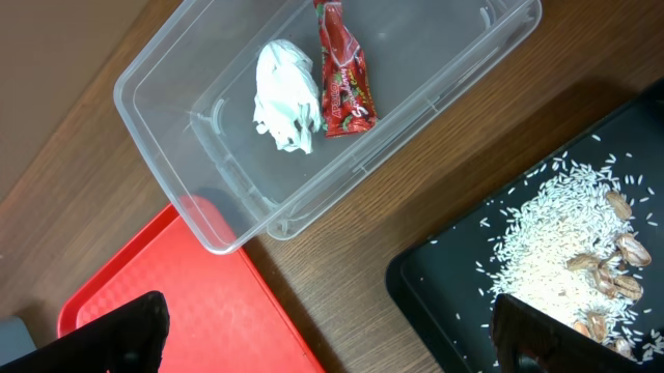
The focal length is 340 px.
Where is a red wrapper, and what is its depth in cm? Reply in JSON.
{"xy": [349, 110], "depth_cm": 31.2}
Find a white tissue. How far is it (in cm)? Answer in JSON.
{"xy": [286, 92], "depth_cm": 31.9}
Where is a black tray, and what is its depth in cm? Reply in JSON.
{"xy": [434, 280], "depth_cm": 30.5}
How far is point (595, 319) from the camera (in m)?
0.264
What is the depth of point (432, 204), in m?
0.309
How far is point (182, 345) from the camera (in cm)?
38.7
